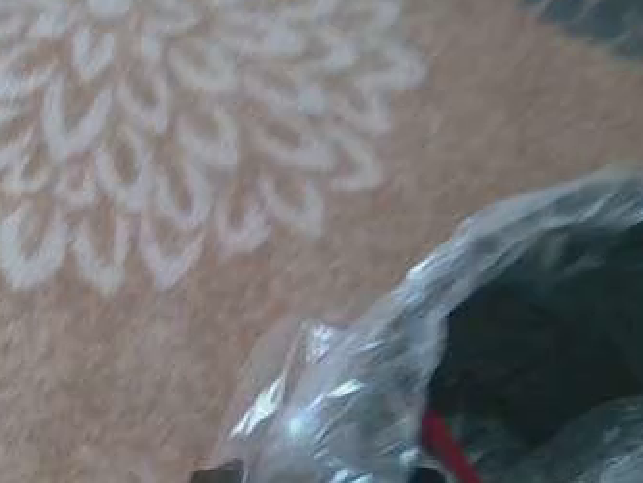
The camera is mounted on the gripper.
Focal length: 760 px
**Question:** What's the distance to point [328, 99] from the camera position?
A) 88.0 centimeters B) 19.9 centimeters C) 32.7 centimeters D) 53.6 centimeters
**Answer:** D

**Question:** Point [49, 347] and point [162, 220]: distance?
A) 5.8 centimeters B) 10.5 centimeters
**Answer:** B

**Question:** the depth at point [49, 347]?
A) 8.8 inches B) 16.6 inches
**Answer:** B

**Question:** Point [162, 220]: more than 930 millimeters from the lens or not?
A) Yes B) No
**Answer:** B

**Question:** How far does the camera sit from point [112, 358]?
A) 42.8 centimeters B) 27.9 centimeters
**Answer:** A

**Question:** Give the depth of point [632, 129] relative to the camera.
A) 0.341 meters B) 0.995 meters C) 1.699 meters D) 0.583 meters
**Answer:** D

